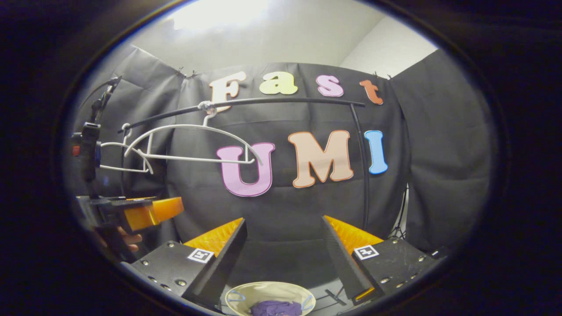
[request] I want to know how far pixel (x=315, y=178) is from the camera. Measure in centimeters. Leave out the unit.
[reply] 68.5
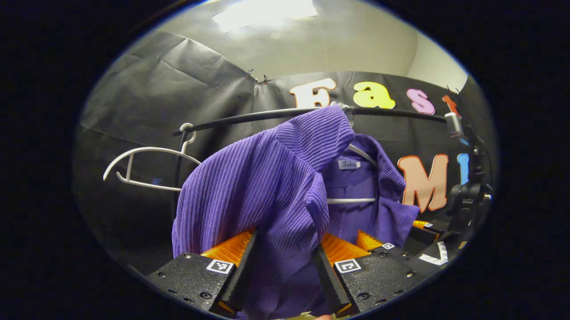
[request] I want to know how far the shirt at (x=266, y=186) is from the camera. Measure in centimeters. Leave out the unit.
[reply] 11.4
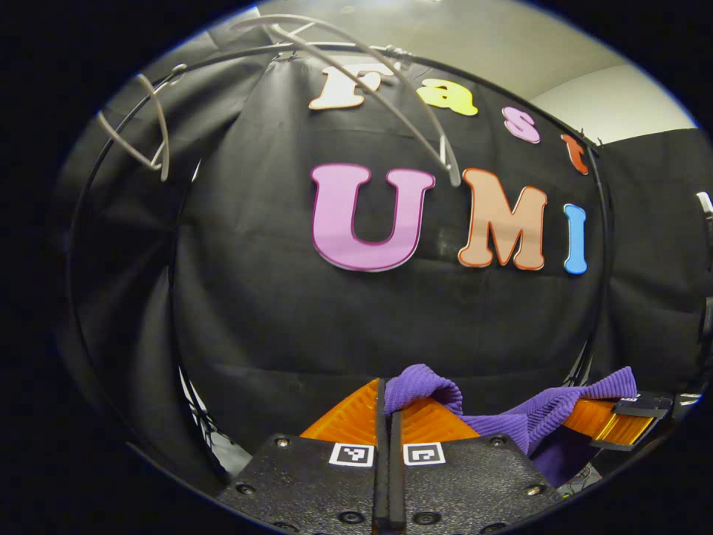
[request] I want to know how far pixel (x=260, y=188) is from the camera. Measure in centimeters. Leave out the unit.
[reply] 51.3
